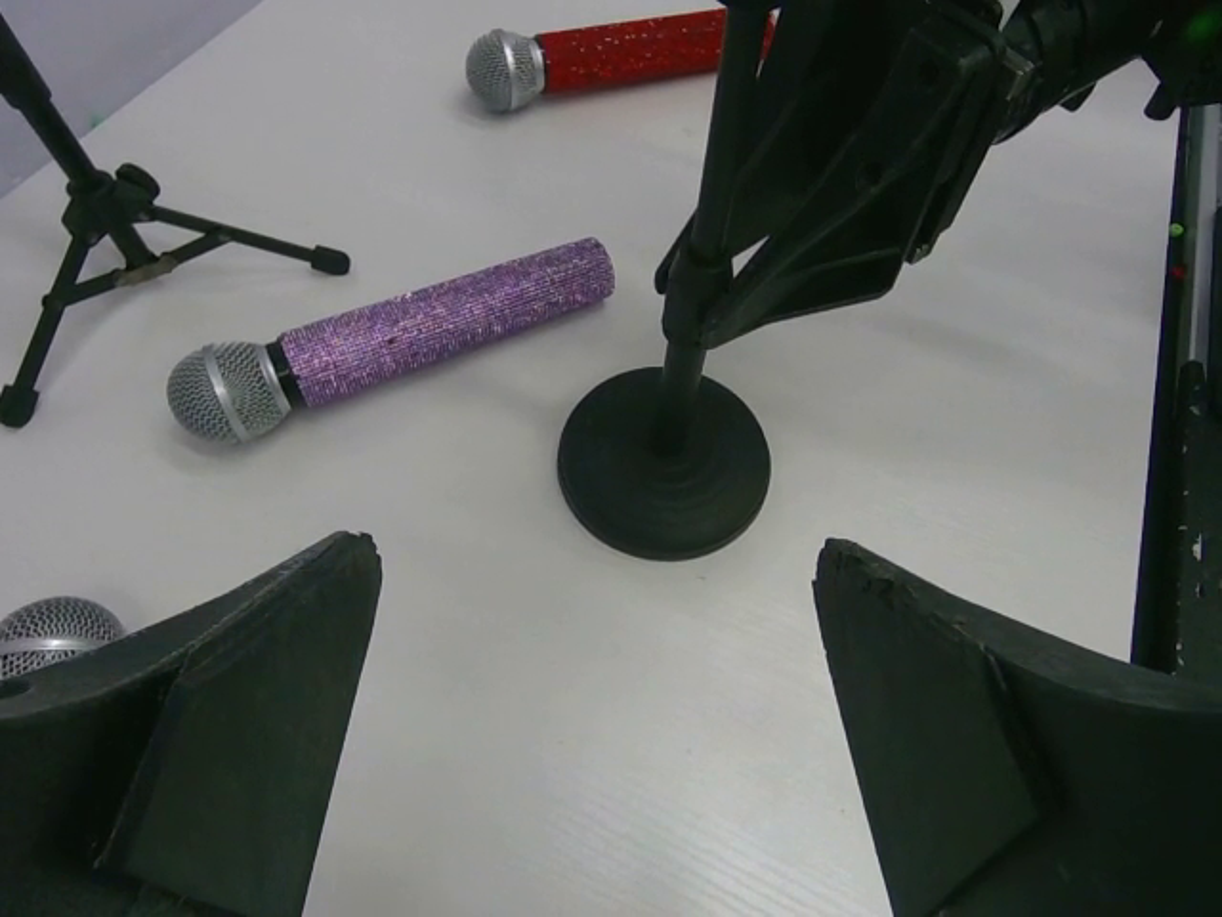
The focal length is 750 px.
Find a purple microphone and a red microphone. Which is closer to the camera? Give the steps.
Purple microphone: at (231, 392), depth ~ 35.4 cm
Red microphone: at (516, 67), depth ~ 49.8 cm
Depths: 35.4 < 49.8
Answer: purple microphone
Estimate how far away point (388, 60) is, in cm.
56.2
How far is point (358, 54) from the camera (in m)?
0.565
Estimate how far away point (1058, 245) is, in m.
0.490
